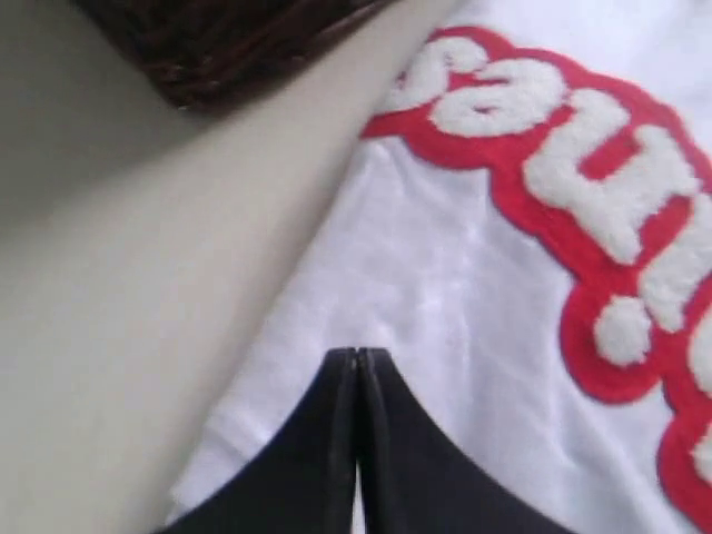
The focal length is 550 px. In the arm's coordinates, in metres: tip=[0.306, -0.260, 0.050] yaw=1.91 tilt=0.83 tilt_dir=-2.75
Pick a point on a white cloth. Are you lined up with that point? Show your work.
White cloth: at (416, 269)
Going straight down, the gripper lands at: (369, 436)
Gap right in the image ≈ 0.016 m
Gap up in the image ≈ 0.048 m
Image right, in the arm's axes = (cos(yaw), sin(yaw)) = (cos(1.91), sin(1.91)) = (-0.333, 0.943)
Image up, in the arm's axes = (-sin(yaw), cos(yaw)) = (-0.943, -0.333)
Move = gap right · image right + gap up · image up = 0.016 · (-0.333, 0.943) + 0.048 · (-0.943, -0.333) = (-0.051, -0.001) m
Target = tip + move = (0.306, -0.260) + (-0.051, -0.001) = (0.255, -0.261) m
Length of the move = √((-0.051)² + (-0.001)²) = 0.051 m
Lined up (within 0.02 m)? 0.051 ≥ 0.02, so no
